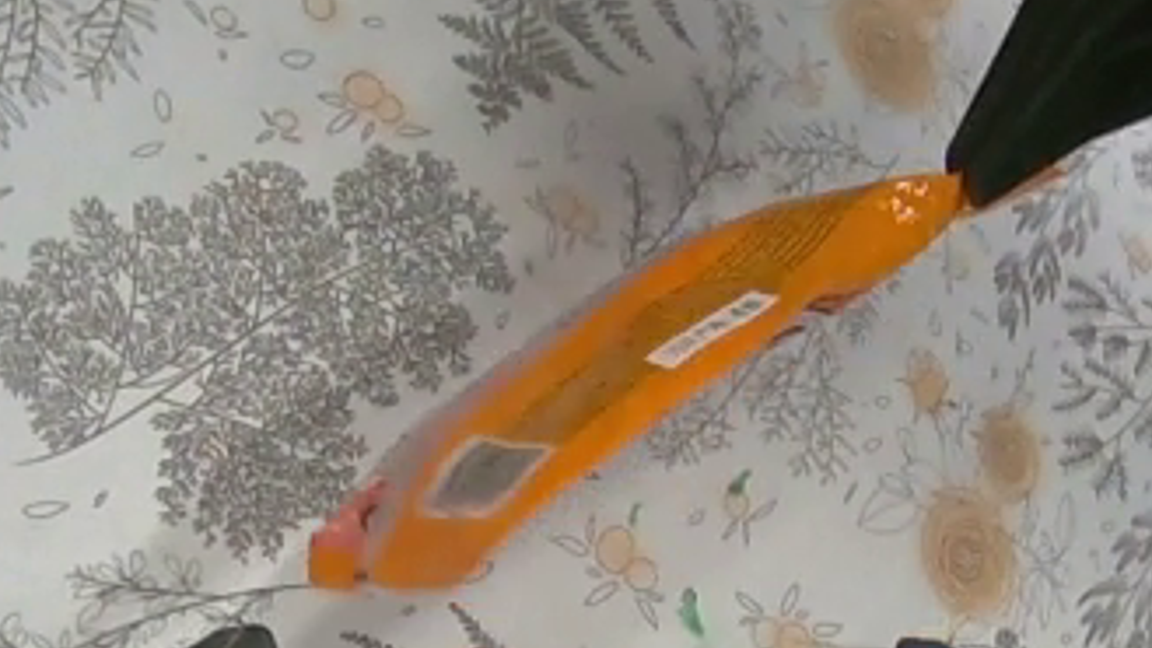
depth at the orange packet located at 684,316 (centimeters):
27.0
